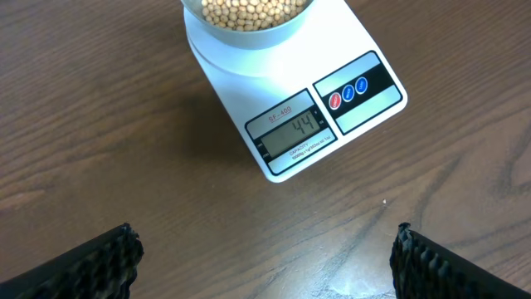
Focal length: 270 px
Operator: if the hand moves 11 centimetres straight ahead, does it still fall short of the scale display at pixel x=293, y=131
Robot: yes
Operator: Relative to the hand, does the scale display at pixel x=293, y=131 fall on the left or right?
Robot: right
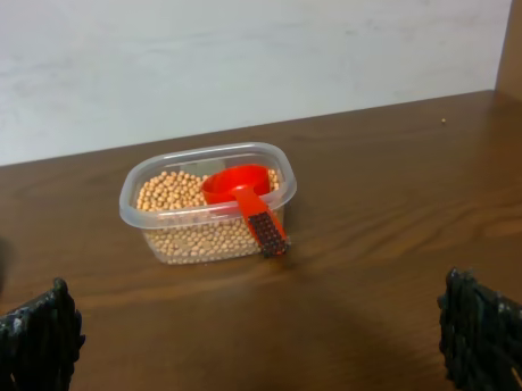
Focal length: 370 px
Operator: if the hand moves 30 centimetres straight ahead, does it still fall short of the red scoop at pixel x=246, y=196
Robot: no
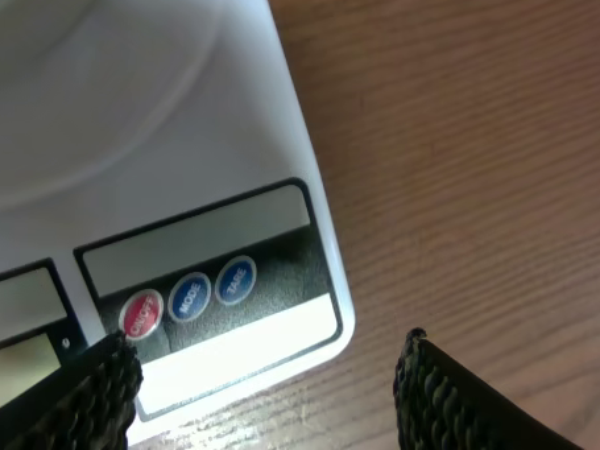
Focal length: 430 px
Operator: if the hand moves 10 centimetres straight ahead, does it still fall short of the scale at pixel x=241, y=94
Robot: no
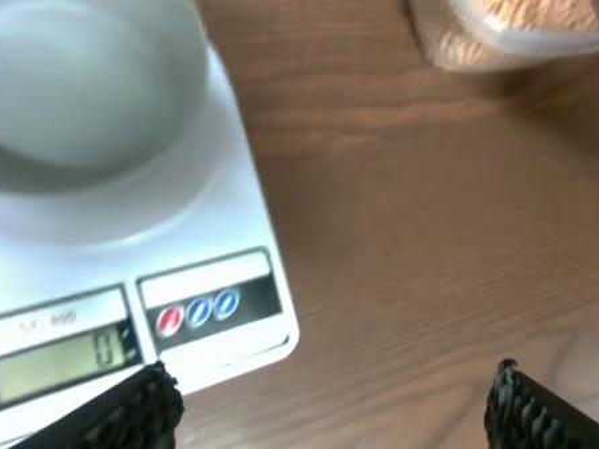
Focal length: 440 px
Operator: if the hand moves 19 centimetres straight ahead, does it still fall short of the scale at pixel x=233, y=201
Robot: no
